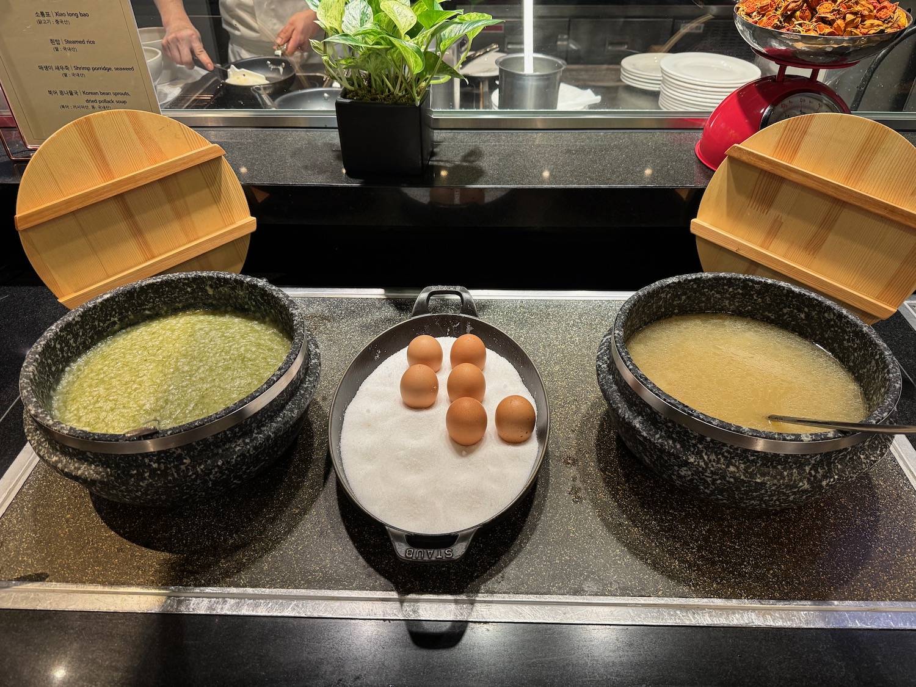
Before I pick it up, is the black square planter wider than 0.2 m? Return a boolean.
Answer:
False
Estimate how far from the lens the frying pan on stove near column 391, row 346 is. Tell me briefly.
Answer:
Approximately 0.855 m.
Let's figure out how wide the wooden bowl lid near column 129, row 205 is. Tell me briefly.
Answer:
It measures about 0.287 m.
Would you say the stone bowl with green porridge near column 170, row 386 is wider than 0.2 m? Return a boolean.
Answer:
True
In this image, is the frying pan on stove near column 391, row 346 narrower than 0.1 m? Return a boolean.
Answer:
False
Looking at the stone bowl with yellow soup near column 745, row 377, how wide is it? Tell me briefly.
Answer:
About 0.307 m.
